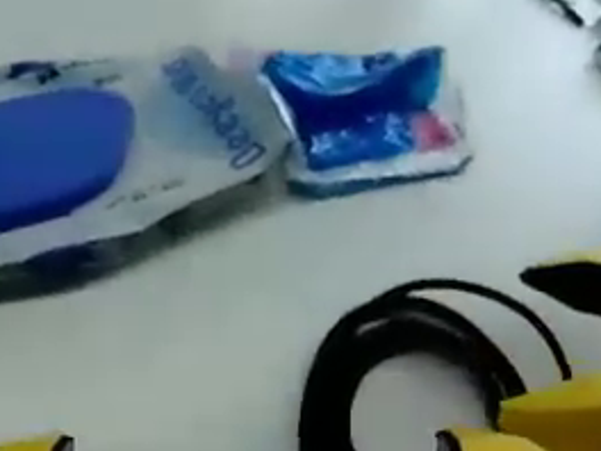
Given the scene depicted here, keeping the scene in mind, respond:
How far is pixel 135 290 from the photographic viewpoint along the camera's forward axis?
0.164m

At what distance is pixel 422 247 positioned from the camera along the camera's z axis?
0.226m

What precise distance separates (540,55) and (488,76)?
0.624ft

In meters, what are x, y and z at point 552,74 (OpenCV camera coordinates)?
(0.297, -0.174, 0.489)

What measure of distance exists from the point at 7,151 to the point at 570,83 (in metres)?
0.570

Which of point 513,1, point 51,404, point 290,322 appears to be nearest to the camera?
point 51,404

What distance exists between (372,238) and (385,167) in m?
0.049

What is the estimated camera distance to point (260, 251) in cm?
19.3

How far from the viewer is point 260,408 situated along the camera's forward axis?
0.497ft

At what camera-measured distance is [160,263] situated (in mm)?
174

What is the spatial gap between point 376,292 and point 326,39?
0.212m

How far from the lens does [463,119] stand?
1.031ft

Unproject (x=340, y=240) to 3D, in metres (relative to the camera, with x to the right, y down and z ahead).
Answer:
(0.018, 0.006, 0.211)

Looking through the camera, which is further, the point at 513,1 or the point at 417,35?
the point at 513,1

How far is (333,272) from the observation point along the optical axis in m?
0.199

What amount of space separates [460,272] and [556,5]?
925 millimetres

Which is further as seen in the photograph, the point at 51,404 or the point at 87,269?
the point at 87,269

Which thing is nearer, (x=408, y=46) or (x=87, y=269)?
(x=87, y=269)

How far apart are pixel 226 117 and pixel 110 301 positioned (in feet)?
0.315

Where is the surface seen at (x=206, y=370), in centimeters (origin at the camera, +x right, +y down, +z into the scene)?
(-3.1, 4.8, 15.4)

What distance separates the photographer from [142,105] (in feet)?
0.708

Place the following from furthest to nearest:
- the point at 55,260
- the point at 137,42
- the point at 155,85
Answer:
1. the point at 137,42
2. the point at 155,85
3. the point at 55,260

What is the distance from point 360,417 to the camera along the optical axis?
6.30 inches
